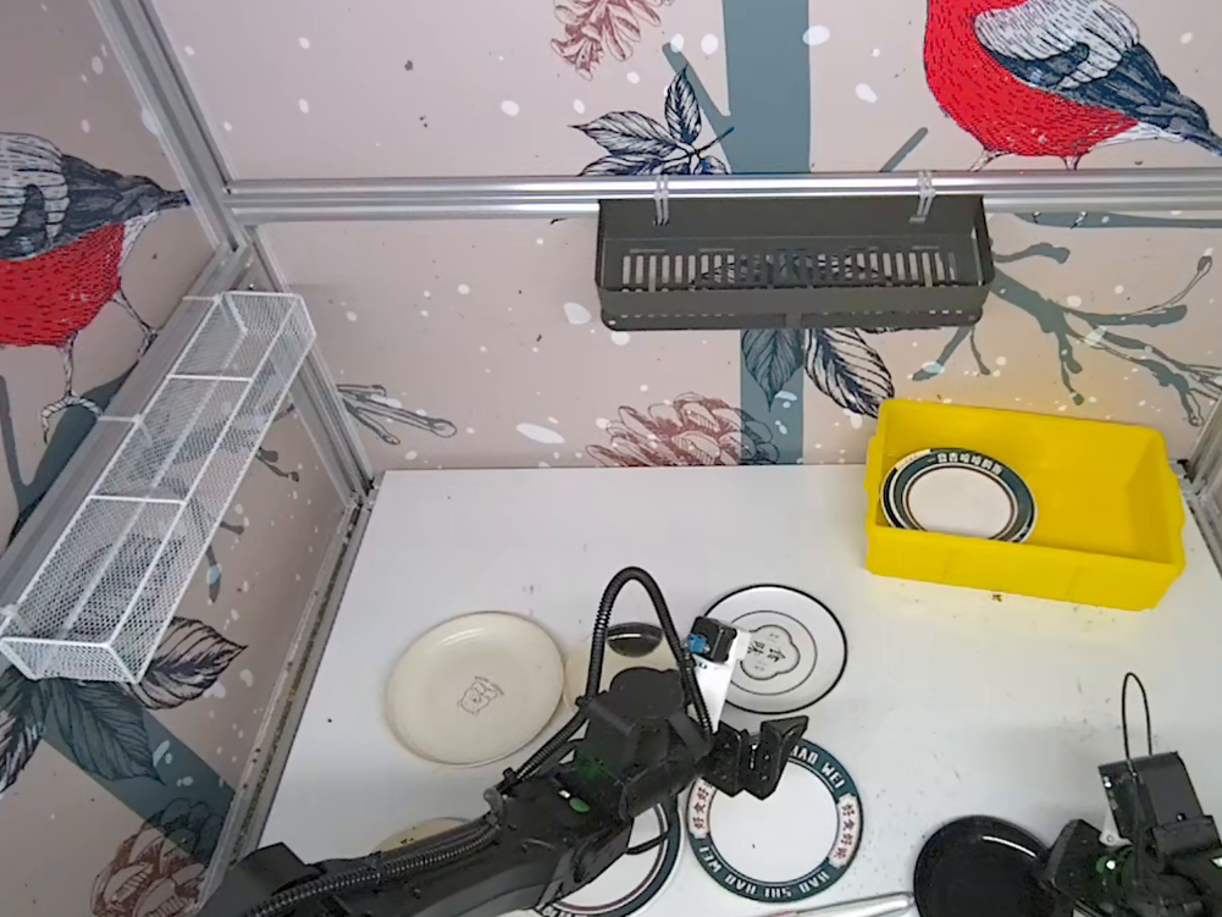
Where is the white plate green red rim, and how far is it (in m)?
(957, 493), 1.206 m
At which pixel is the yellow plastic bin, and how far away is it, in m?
(1110, 529), 1.175 m
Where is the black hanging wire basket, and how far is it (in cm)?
(665, 261), 97.8 cm
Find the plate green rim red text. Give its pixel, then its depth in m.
(786, 844), 0.892 m
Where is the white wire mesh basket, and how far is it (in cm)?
(143, 493), 79.0 cm
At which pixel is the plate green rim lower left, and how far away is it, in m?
(620, 887), 0.861 m
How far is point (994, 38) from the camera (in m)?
0.884
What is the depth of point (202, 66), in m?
0.874
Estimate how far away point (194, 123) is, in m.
0.895
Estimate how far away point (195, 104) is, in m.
0.894
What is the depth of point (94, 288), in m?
0.806
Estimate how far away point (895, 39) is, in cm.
88.5
